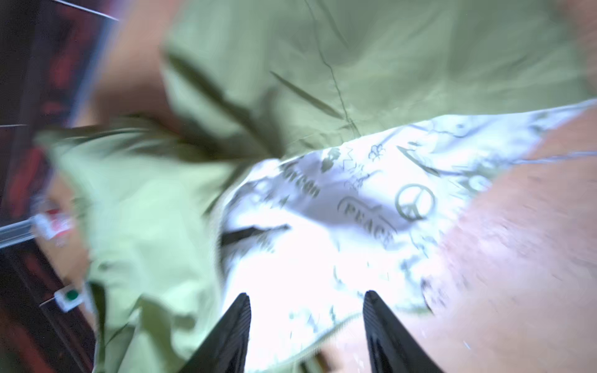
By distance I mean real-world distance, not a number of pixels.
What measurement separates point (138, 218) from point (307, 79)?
0.208 metres

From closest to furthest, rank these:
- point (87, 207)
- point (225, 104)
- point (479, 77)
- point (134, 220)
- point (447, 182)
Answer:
point (479, 77)
point (447, 182)
point (225, 104)
point (134, 220)
point (87, 207)

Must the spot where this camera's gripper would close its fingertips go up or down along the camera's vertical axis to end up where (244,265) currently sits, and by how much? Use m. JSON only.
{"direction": "down", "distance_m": 0.021}

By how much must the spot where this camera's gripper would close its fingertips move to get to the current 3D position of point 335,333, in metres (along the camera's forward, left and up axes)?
(0.127, -0.033, -0.097)

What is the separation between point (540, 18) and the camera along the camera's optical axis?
106mm

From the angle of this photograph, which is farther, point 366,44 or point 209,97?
point 209,97

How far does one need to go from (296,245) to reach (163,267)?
16.7 centimetres

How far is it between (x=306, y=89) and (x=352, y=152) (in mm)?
61

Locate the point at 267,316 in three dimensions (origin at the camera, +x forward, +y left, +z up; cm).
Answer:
(22.9, 4.1, -13.5)

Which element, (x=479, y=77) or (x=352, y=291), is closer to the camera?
(x=479, y=77)

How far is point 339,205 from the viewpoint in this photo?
174 mm

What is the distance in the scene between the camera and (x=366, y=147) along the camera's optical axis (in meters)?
0.173

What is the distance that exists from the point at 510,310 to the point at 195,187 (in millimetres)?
275

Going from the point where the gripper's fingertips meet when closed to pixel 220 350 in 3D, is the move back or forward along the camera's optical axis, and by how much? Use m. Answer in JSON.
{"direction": "back", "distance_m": 0.025}

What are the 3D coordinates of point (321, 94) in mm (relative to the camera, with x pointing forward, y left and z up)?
(151, -13, 61)

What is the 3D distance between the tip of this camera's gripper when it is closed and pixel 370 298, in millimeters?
30

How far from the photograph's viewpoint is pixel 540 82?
0.119m

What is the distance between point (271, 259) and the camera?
0.195 m

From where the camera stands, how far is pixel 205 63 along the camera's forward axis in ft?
0.588

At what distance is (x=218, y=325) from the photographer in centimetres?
7.5

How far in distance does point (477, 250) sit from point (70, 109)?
0.580m

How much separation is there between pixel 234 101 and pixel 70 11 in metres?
0.262

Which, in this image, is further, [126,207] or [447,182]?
[126,207]

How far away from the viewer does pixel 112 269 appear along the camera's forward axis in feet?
0.946

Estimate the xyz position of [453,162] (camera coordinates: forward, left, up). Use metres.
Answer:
(0.156, -0.111, 0.016)

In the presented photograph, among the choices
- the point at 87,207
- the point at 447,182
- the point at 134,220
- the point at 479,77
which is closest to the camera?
the point at 479,77

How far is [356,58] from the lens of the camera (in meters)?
0.133
